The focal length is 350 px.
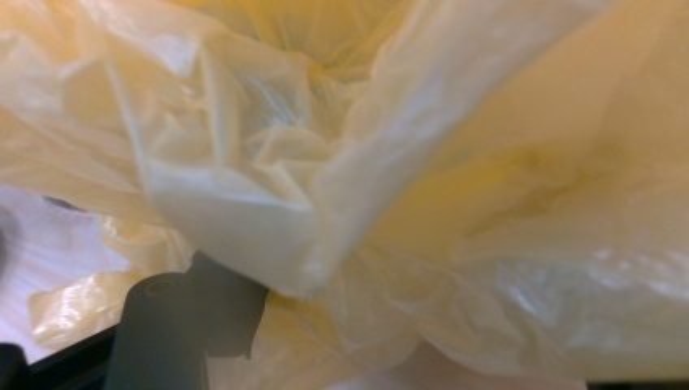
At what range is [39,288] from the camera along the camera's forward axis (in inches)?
8.27

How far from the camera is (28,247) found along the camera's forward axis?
23.6 cm

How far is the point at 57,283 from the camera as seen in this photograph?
8.32 inches

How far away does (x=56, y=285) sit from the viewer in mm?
211

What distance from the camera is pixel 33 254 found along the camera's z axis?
0.759 ft

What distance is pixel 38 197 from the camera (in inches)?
10.78
